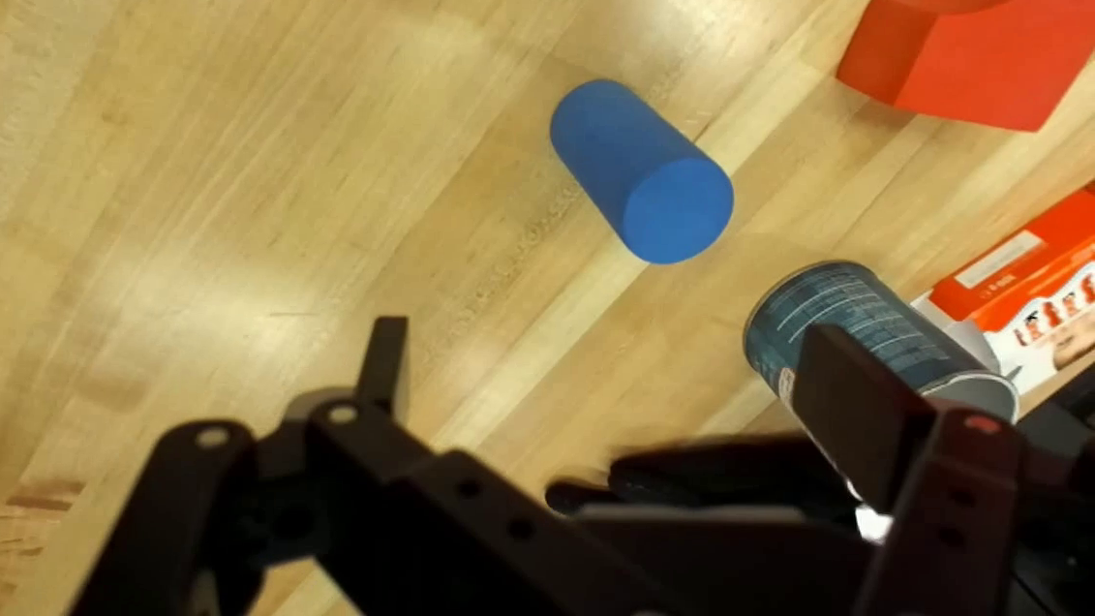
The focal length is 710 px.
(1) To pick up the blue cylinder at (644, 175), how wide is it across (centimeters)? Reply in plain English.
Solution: To fit around the blue cylinder at (644, 175), the fingers should spread 3.5 centimeters.
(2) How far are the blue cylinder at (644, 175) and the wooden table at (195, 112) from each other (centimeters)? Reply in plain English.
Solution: As the crow flies, the blue cylinder at (644, 175) to the wooden table at (195, 112) is 15.9 centimeters.
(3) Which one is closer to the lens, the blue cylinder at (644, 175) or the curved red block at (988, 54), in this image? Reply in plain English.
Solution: The nearer to the camera, of the blue cylinder at (644, 175) and the curved red block at (988, 54), is the blue cylinder.
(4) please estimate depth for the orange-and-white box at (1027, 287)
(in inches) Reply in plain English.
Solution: The distance from the camera to the orange-and-white box at (1027, 287) is 13.5 inches.
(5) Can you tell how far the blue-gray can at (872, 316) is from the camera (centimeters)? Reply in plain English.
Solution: Seen from the camera, the blue-gray can at (872, 316) lies at a depth of 30.9 centimeters.
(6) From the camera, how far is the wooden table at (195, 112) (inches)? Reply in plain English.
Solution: From the lens, the wooden table at (195, 112) is about 10.0 inches away.
